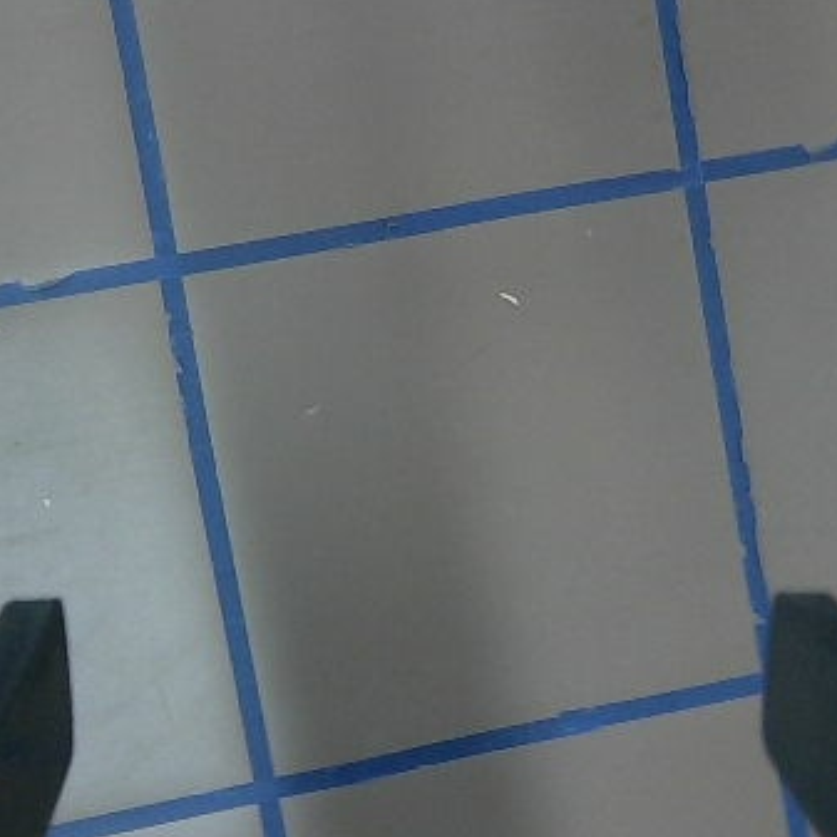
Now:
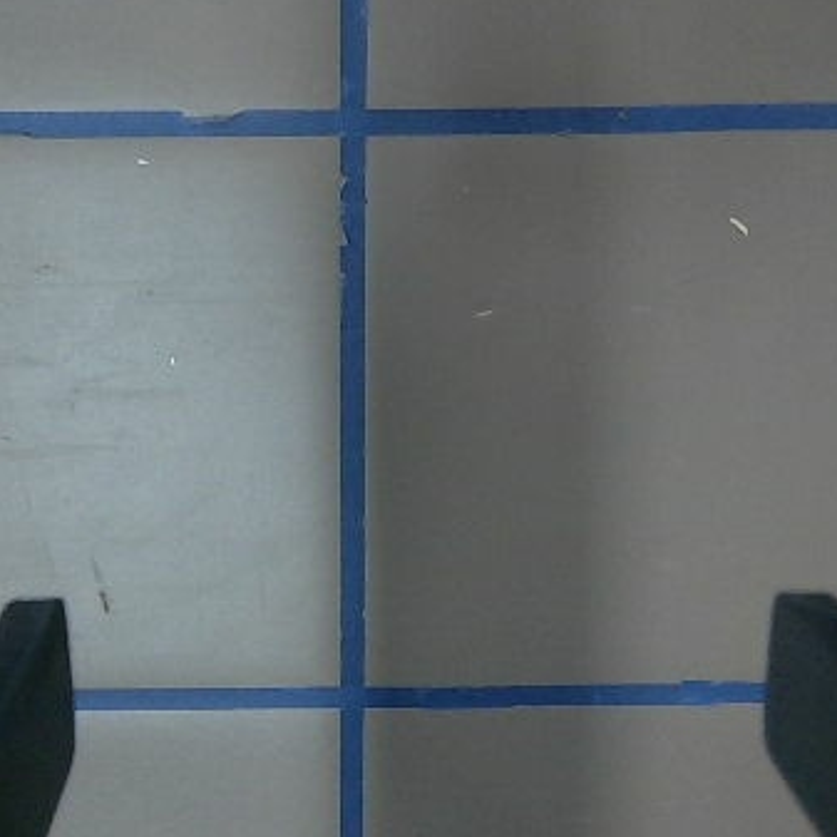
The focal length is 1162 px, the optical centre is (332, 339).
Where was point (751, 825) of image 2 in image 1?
out of view
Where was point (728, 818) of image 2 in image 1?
out of view
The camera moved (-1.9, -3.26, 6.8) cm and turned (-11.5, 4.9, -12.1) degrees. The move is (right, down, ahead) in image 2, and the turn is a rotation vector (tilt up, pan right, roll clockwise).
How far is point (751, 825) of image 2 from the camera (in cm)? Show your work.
Match in image 1: out of view, so can't triangulate
Depth by eye ~ 49.7 cm
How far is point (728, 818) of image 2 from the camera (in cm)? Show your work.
Match in image 1: out of view, so can't triangulate
Depth by eye ~ 49.6 cm
